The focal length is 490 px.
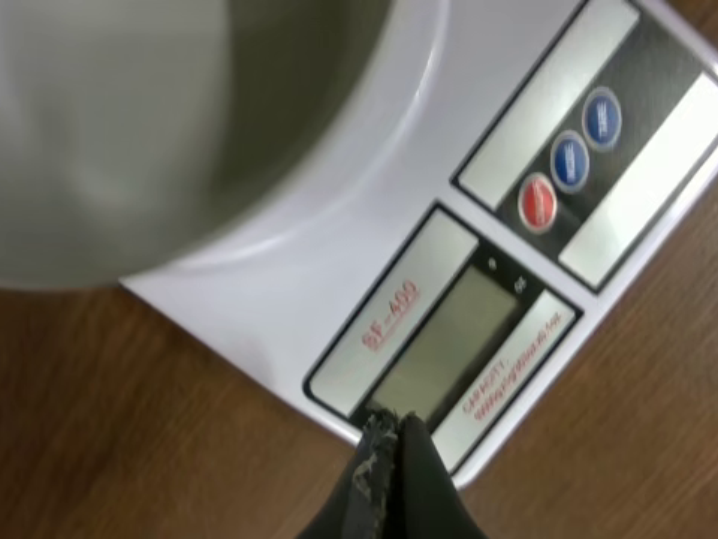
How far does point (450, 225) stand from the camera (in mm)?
135

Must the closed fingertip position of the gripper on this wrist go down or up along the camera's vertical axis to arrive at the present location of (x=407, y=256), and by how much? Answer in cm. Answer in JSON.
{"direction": "up", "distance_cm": 3.7}

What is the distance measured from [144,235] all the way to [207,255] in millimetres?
25

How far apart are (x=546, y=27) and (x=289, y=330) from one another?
109 mm

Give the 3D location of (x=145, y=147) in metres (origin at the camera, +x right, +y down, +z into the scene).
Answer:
(-0.051, -0.030, 0.123)

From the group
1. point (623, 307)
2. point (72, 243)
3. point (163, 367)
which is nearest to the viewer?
point (72, 243)

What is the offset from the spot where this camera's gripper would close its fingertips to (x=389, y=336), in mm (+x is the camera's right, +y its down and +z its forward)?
(1, -15, 47)

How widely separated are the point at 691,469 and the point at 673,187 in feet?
0.319

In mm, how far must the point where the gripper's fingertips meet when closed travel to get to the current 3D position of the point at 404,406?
51

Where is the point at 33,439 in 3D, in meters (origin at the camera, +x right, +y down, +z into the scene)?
(-0.115, 0.060, 0.183)

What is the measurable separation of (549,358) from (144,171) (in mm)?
121

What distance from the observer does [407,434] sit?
0.271ft

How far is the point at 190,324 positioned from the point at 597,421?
0.134 m

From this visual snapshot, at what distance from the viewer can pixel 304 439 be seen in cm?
17.0

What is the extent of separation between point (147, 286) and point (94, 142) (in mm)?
41

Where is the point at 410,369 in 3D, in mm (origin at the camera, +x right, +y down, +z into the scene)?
(15, 29, 143)

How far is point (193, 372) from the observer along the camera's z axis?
173 millimetres

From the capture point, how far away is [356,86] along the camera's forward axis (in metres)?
0.110

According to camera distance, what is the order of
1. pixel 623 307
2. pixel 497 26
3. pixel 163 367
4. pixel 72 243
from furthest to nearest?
pixel 163 367, pixel 623 307, pixel 497 26, pixel 72 243

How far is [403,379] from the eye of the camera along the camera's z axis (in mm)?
144

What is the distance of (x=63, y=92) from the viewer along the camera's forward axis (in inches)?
4.87

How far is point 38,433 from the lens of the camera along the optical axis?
18.3cm

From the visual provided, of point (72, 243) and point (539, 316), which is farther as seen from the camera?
point (539, 316)

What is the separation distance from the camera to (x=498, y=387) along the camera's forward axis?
0.143 meters

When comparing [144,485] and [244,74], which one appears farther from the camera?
[144,485]

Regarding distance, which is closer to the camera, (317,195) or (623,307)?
(317,195)

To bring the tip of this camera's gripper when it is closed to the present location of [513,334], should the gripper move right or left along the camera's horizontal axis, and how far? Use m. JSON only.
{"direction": "right", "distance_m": 0.037}
